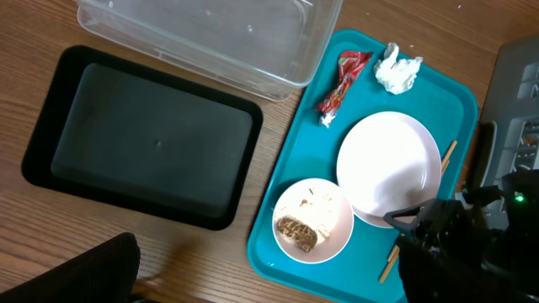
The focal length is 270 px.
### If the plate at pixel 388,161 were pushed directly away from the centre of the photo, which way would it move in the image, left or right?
right

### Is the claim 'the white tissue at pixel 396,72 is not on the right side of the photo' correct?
no

